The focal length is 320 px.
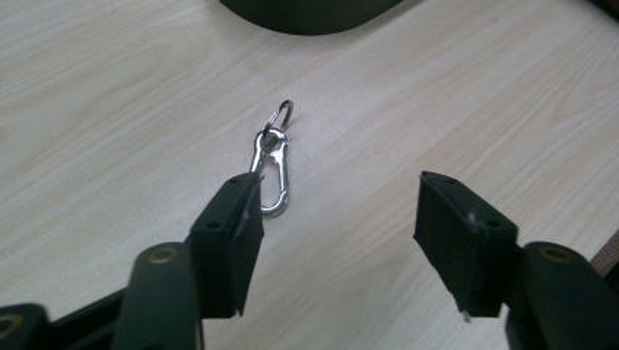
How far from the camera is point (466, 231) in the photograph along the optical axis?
0.245ft

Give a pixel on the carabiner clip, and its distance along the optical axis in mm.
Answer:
[270, 171], 176 mm

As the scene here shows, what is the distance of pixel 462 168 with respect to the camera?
0.621 ft

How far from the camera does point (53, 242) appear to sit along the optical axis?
15.4 cm

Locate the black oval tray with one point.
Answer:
[307, 12]

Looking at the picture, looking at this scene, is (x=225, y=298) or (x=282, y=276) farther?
(x=282, y=276)

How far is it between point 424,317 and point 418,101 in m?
0.125

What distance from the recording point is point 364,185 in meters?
0.179

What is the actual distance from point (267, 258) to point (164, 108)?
0.335ft

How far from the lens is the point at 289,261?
164 millimetres

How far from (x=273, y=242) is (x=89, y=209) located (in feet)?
0.312

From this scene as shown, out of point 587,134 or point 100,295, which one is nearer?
point 100,295

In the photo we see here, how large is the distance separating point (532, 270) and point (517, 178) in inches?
6.05

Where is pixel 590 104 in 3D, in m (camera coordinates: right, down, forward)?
(0.190, -0.048, 0.213)

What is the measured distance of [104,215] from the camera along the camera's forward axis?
16.0cm

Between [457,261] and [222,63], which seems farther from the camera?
[222,63]

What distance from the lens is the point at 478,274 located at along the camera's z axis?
72 millimetres

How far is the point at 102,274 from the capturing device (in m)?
0.153

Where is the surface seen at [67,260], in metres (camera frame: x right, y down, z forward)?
(-0.118, 0.041, 0.153)
